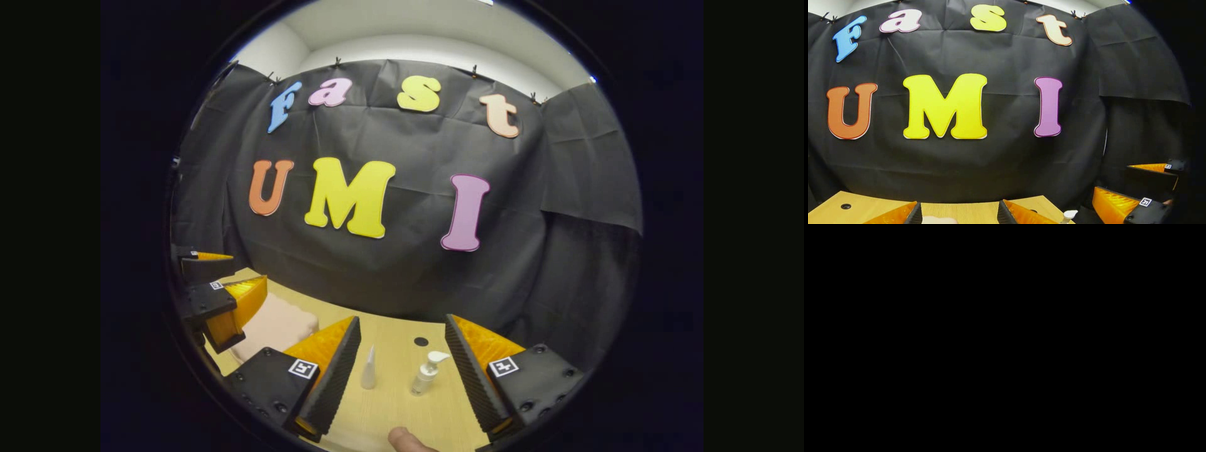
**Question:** Please report the distance between the lens and the wooden table seen at column 989, row 218. Measure in centimeters. Tell me briefly.
**Answer:** Somewhere near 46.5 centimetres.

**Question:** how far is the wooden table seen at column 989, row 218 from the surface at column 834, row 89 in real life
Measure in centimeters. Tell me briefly.
**Answer:** Approximately 99.8 centimetres.

**Question:** Is the separation between the surface at column 971, row 104 and the camera under 140 centimetres?
**Answer:** yep

